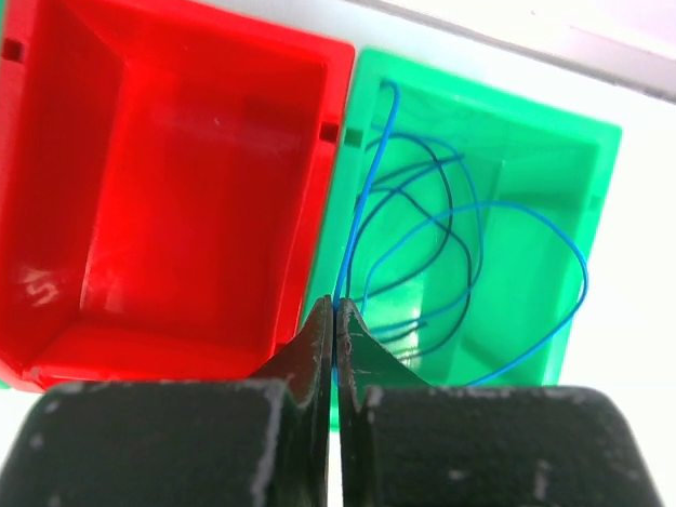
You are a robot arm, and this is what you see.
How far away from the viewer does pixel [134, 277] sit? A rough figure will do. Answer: 9 in
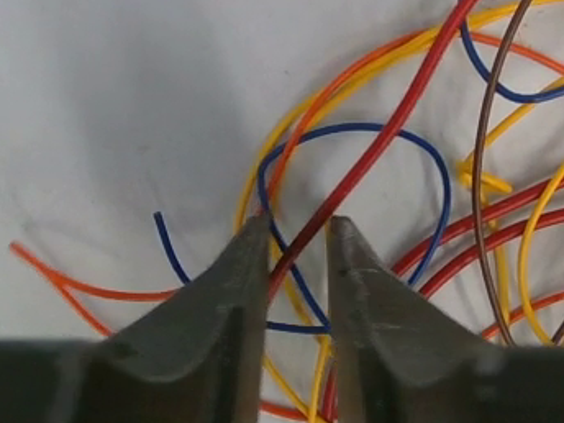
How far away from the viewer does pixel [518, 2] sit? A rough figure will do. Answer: 6 in
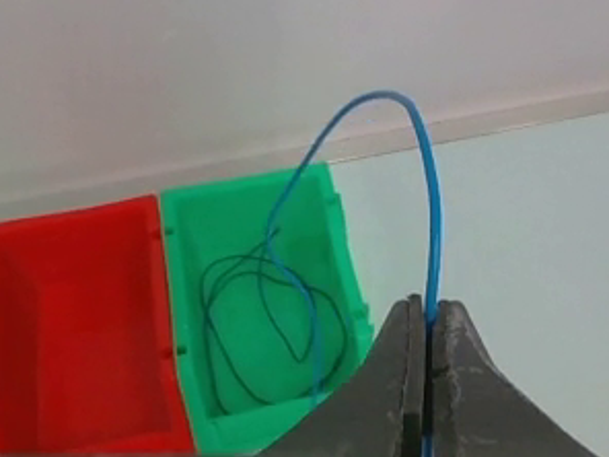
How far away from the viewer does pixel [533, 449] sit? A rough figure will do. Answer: 3 in
